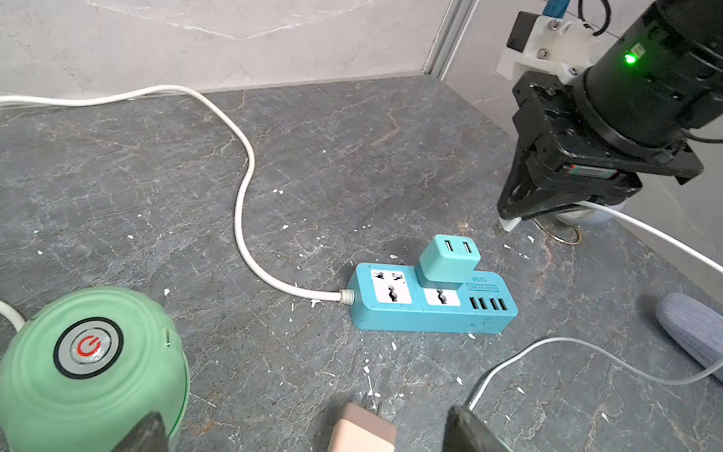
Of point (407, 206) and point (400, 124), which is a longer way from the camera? Point (400, 124)
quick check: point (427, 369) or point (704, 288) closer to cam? Point (427, 369)
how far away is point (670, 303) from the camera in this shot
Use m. Around 0.486 m
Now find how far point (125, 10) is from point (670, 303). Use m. Around 0.715 m
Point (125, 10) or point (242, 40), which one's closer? Point (125, 10)
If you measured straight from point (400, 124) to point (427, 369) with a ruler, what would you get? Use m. Around 0.395 m
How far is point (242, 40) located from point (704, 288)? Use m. Around 0.754 m
